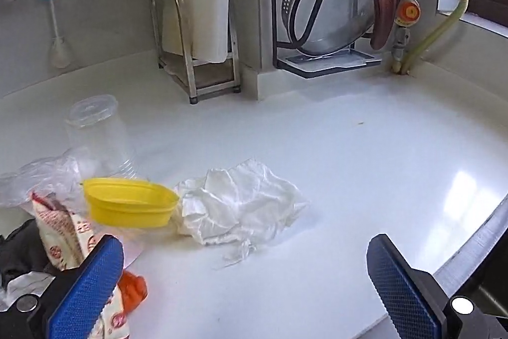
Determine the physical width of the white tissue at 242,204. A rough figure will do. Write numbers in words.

eight centimetres

